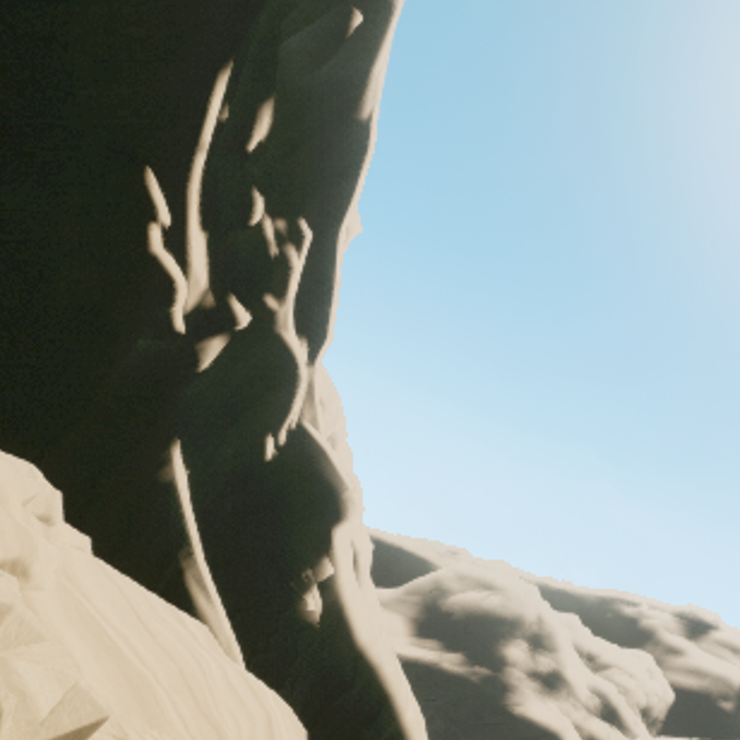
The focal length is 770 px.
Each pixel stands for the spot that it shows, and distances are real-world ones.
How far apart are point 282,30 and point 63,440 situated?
26.7 feet

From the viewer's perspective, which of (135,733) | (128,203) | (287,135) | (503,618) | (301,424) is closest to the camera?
(135,733)

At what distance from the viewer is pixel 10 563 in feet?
30.4

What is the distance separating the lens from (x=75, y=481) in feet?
48.6

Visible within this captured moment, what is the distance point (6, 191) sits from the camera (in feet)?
40.7

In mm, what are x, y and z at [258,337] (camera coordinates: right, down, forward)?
(-2202, -647, 16886)

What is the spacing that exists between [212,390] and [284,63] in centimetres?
673

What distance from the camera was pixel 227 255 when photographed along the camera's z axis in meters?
15.8

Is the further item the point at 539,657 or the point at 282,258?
the point at 539,657

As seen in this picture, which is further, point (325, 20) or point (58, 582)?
point (325, 20)

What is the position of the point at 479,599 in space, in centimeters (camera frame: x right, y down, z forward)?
(1129, 2312, 7560)

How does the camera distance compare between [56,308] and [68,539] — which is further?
[56,308]

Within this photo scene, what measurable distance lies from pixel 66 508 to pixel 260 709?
502 centimetres

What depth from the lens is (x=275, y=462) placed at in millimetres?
19690

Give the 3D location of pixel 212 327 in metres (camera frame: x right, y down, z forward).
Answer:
(-2.86, -0.77, 15.50)

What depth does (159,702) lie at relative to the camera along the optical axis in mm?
10012

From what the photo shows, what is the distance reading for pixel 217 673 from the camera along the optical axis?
1277cm

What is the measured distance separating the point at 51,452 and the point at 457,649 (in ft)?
208

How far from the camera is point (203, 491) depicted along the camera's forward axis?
18.9 meters

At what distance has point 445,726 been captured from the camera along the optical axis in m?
73.9

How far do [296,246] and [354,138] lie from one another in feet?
8.65

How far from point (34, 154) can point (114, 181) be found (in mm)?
1095

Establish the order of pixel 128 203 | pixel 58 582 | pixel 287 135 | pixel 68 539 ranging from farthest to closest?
pixel 287 135
pixel 128 203
pixel 68 539
pixel 58 582
